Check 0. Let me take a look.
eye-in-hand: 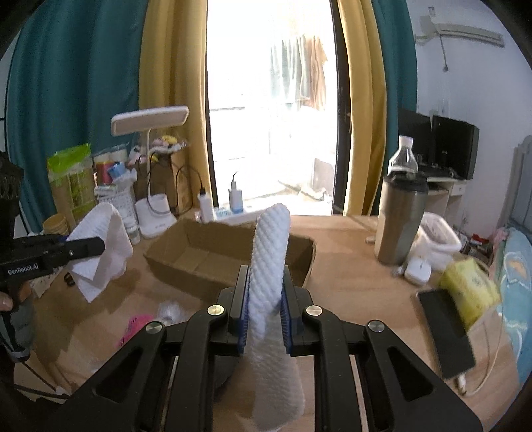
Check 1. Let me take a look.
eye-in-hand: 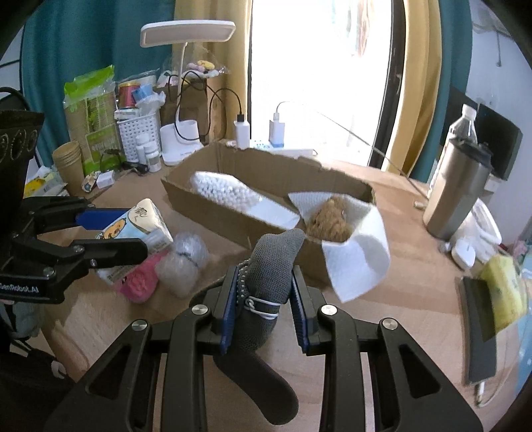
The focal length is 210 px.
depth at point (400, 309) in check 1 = 6.9 in
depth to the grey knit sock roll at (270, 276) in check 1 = 3.9 in
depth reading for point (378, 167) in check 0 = 35.5 in
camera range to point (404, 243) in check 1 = 9.8 in
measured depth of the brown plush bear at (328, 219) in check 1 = 8.3 in
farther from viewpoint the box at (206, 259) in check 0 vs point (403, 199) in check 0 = The box at (206, 259) in check 0
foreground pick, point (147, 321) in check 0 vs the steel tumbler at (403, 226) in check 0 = Point (147, 321) in check 0
